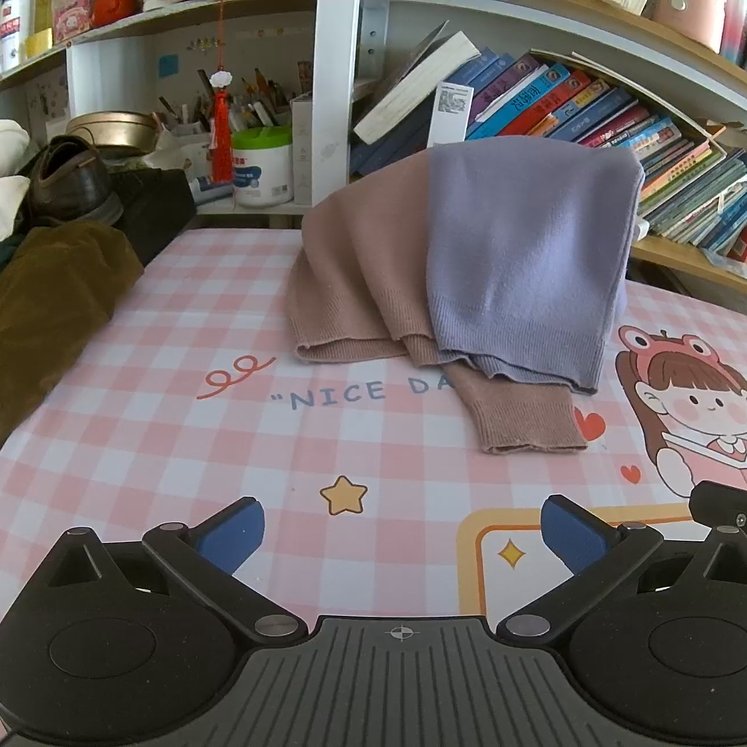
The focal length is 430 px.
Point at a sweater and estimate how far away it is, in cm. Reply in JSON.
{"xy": [523, 259], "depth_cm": 29.7}
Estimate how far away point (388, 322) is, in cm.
31.2
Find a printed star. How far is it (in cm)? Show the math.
Location: (344, 495)
Edge pixels: (321, 496), (366, 494)
Apparent size = sqrt((366 - 321)^2 + (496 - 494)^2) = 45 px
Real size ≈ 2.5 cm
Depth = focal length * real size / apparent size = 430 * 2.5 / 45 = 23.9 cm
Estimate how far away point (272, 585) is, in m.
0.189
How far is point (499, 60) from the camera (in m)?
0.380
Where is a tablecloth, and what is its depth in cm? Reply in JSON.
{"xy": [173, 460], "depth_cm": 23.1}
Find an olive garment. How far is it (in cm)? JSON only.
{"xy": [41, 311], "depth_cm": 24.7}
